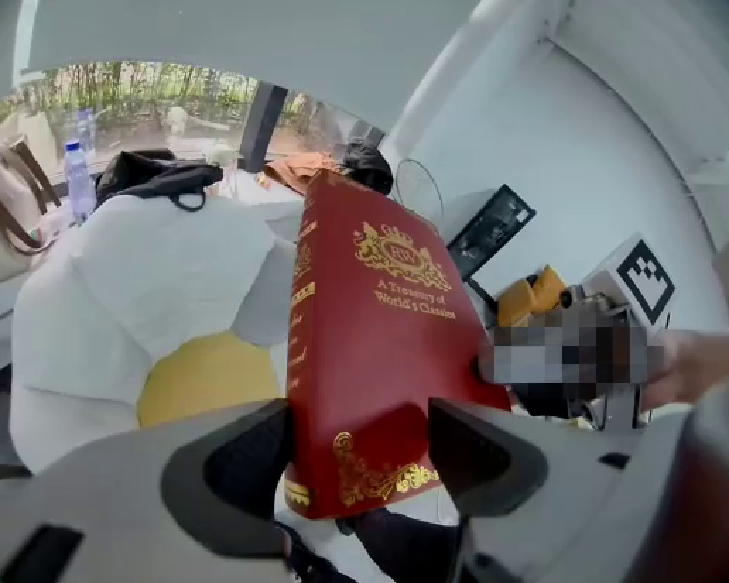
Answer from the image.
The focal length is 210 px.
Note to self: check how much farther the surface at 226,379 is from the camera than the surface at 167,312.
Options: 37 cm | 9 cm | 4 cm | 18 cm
9 cm
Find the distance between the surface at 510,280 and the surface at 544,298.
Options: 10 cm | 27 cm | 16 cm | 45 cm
45 cm
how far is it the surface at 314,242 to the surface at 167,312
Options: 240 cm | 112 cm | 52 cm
52 cm
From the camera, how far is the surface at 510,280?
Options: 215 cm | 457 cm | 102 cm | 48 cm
215 cm
